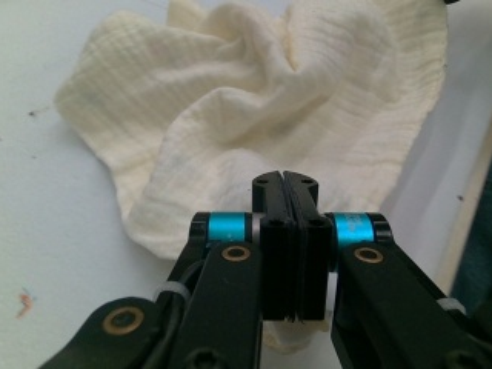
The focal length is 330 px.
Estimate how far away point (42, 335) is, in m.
0.136
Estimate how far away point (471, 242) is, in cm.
27.1
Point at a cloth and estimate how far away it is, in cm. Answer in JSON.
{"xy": [269, 99], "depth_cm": 17.8}
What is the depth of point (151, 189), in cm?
15.9
